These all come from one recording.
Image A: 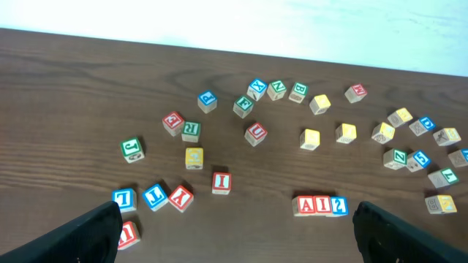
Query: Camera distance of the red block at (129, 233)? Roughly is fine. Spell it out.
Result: three hundred fifty-two millimetres
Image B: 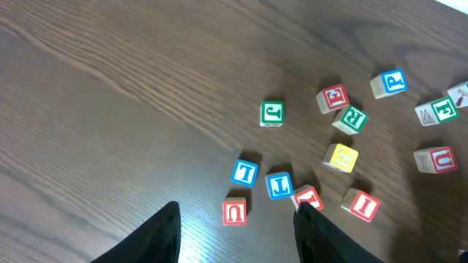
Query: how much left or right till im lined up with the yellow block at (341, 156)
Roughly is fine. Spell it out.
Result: right by one hundred forty millimetres
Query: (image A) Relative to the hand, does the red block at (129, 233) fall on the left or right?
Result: left
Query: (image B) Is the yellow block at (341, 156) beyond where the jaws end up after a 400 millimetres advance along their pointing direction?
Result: no
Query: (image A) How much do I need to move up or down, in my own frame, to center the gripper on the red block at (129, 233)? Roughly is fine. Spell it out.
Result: down by two hundred twenty millimetres
